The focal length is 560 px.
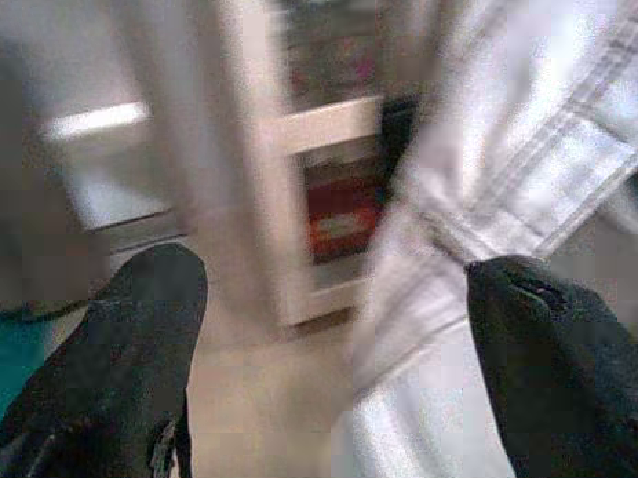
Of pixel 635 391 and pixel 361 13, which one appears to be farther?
pixel 361 13

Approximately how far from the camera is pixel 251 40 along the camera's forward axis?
0.688 metres

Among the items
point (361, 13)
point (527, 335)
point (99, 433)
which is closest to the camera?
point (99, 433)

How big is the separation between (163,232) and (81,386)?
1285mm

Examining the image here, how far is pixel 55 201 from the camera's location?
0.941 m

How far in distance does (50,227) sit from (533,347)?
1.011m

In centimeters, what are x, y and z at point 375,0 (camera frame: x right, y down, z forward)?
(8.2, -35.0, 82.6)

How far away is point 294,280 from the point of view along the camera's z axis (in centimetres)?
90.9

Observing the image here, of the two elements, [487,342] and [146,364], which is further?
[487,342]

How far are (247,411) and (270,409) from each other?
0.130 ft

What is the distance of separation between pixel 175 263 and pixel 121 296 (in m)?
0.011

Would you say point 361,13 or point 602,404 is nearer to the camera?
point 602,404

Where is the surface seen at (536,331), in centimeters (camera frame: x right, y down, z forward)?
(2.9, 1.2, 7.8)

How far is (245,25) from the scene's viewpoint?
0.674 m

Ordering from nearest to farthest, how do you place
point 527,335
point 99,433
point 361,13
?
1. point 99,433
2. point 527,335
3. point 361,13

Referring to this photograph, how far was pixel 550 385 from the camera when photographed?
7.5 centimetres

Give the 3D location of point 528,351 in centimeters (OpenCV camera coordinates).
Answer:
(2.9, 1.6, 8.0)

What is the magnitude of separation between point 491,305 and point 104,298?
5.8 centimetres

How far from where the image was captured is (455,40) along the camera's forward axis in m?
0.283

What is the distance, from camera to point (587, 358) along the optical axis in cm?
6.9

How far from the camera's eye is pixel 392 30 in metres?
0.834

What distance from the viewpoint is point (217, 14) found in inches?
28.04

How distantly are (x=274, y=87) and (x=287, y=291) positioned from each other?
337mm
